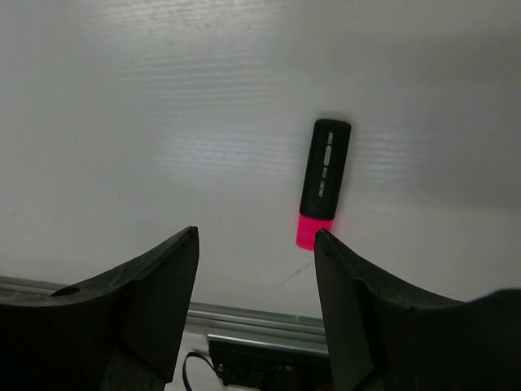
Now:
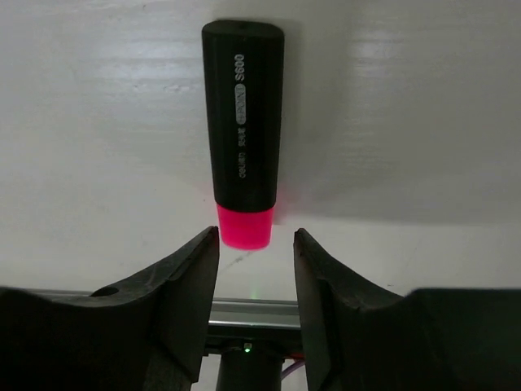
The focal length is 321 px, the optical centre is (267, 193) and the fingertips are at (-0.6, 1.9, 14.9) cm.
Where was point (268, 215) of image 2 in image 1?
[329, 224]
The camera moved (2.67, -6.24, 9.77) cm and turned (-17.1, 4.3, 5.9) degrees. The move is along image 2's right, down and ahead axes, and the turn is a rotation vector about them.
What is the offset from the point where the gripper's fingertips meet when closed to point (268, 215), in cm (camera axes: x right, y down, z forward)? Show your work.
Same point in image 1: (329, 224)
Lens distortion: small
Without the rotation = (329, 224) rotated by (17.1, -4.3, -5.9) degrees = (303, 122)
Shift in y = 122 - 215 = -93 px
Pixels from centre = 122 - 193 = -71 px
Depth = (focal length * move down - pixels from centre * move ahead) / shift = (321 * (-6.24) - (-71) * 9.77) / (-93) = (-2003.04 - (-693.67)) / (-93) = -1309.37 / (-93) = 14.1 cm
Right of the camera = (x - centre x) * depth / focal length = (268 - 267) * 14.1 / 321 = 0.0 cm
Down from the camera = (y - centre y) * depth / focal length = (215 - 193) * 14.1 / 321 = 1.0 cm
From the fingertips = (right, down, depth) - fingertips = (0.0, 1.0, 14.1) - (-0.6, 1.9, 14.9) = (0.6, -0.9, -0.8) cm
Between the fingers? maybe
